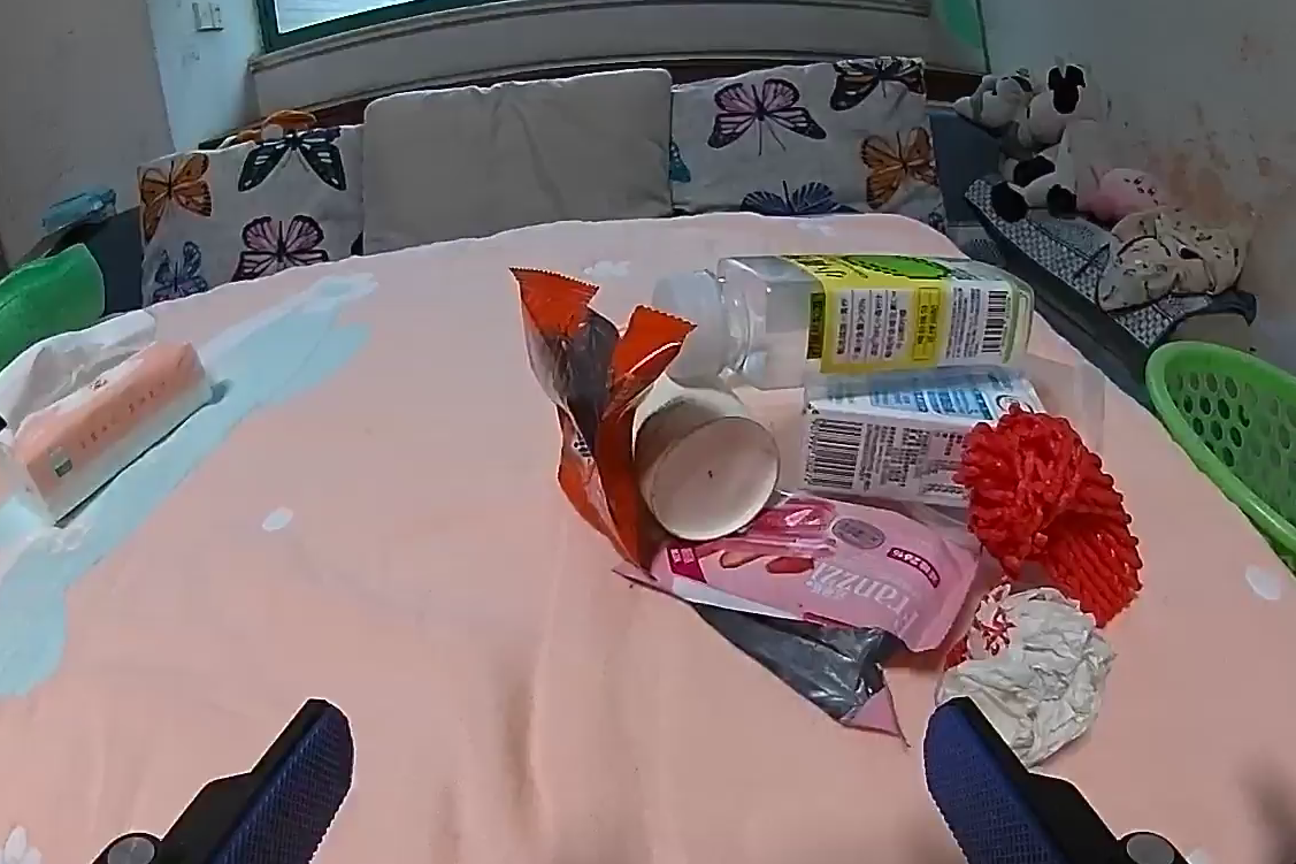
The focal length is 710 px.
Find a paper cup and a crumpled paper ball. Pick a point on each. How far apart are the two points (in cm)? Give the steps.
Paper cup: pixel (703, 459), depth ≈ 25.8 cm
Crumpled paper ball: pixel (1028, 660), depth ≈ 18.7 cm
Gap in the image plane ≈ 11.3 cm
Depth gap = 25.8 − 18.7 = 7.1 cm
Distance = √(gap in the image plane² + depth gap²) = √(11.3² + 7.1²) = 13.3 cm
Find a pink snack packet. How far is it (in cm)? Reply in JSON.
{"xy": [827, 579], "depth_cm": 23.4}
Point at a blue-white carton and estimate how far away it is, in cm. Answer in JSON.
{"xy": [909, 430], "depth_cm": 26.1}
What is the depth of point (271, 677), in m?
0.249
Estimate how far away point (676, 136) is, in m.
1.182
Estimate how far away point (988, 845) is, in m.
0.083
